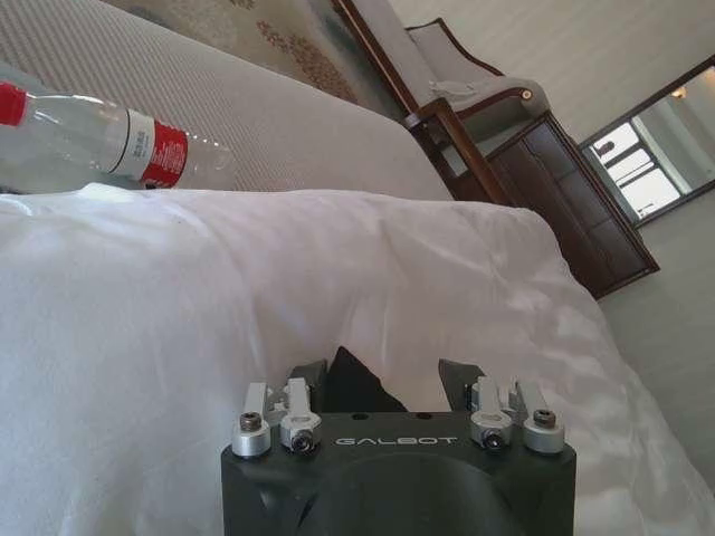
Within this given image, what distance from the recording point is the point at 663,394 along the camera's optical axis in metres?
3.029

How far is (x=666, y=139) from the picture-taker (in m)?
2.805

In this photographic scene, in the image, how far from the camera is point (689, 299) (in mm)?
2888

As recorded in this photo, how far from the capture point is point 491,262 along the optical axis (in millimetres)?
581

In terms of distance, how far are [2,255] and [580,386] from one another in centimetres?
73.9

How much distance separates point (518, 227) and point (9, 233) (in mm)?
923

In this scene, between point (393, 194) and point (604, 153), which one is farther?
point (604, 153)

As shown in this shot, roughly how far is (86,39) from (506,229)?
68.8 centimetres

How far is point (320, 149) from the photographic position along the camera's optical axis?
861mm

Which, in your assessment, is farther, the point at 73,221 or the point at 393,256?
the point at 393,256

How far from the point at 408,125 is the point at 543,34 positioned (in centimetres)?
221.6

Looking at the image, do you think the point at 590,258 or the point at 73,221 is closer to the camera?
the point at 73,221

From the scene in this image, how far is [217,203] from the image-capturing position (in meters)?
0.215

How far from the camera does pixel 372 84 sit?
3200 mm

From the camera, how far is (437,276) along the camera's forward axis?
0.397 m

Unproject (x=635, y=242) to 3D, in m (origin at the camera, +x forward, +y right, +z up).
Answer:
(2.583, 1.622, 0.185)

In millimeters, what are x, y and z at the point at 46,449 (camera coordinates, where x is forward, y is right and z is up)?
(115, -82, -46)
